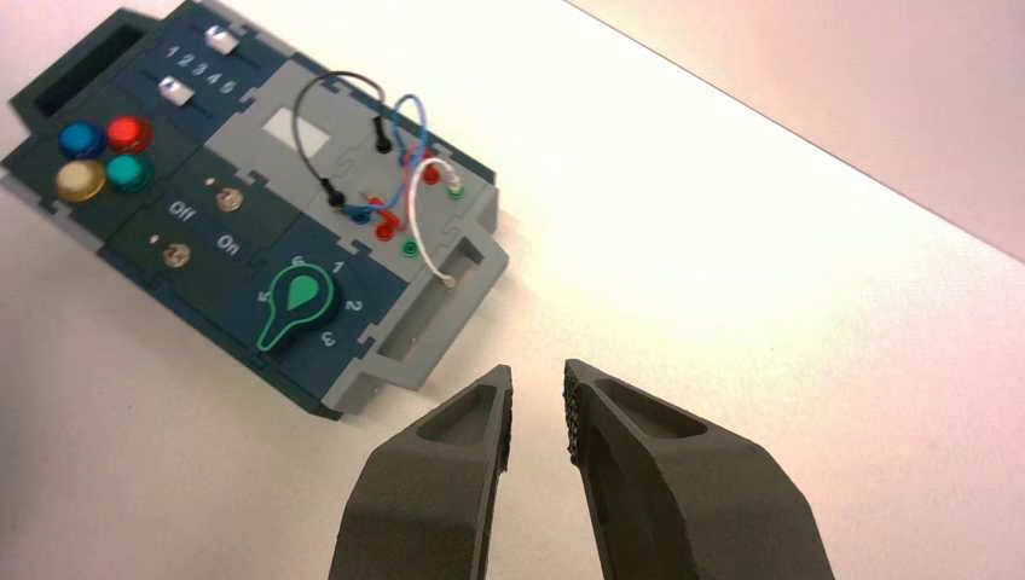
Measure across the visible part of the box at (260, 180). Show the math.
Real size ≈ 21.8 cm
Opposite edges: (169, 308), (337, 74)
Size in pixels = √((337 − 169)² + (308 − 74)²) = 288 px
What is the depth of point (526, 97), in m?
0.510
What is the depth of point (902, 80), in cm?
41.6
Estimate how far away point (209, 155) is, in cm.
38.6
